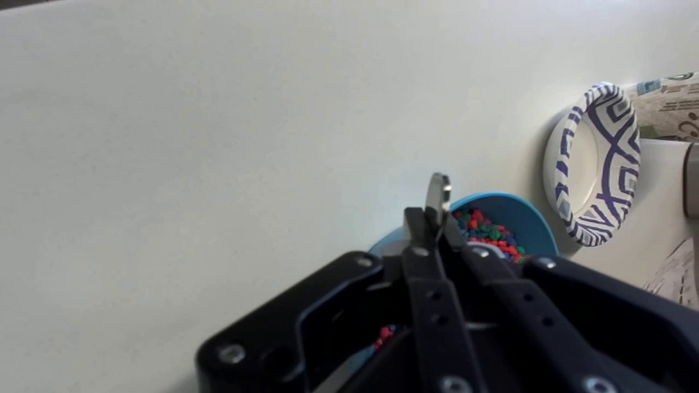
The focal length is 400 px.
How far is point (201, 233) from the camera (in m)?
0.206
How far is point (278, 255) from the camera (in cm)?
23.2
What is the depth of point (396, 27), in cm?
26.1
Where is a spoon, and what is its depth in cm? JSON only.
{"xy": [438, 196], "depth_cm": 15.0}
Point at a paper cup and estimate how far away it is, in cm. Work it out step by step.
Pixel: (669, 106)
Edge pixels: (660, 78), (660, 138)
Size in the image = 138 − 78 = 60 px
Physical size ≈ 6.2 cm
Distance from the camera = focal length × physical size ÷ size in the image = 400 × 6.2 ÷ 60 = 41.3 cm
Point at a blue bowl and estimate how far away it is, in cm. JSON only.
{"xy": [529, 225], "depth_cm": 26.3}
